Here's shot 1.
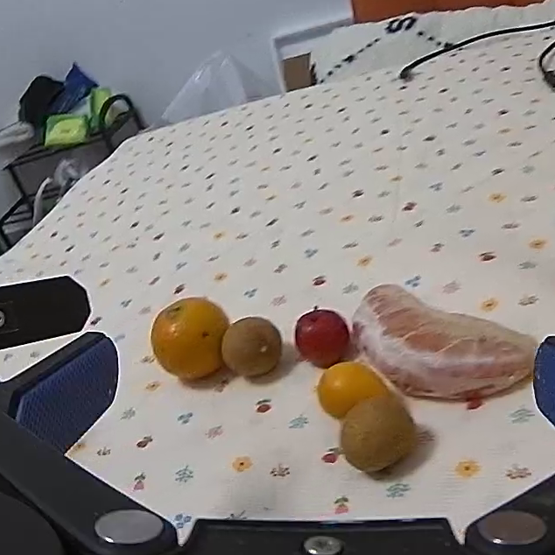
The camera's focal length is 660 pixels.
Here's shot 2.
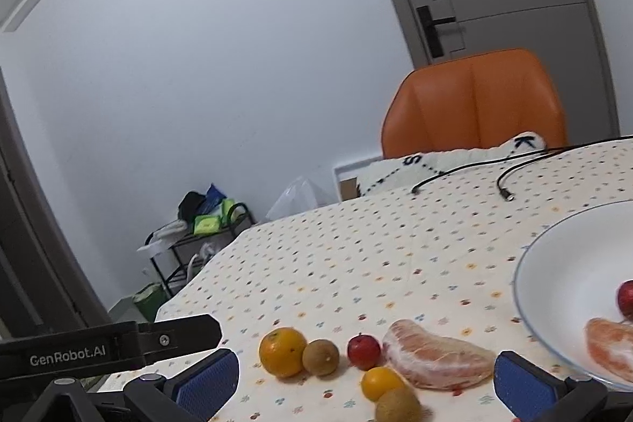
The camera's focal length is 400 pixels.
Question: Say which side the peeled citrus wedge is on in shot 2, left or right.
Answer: right

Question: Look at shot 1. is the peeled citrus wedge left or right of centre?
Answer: right

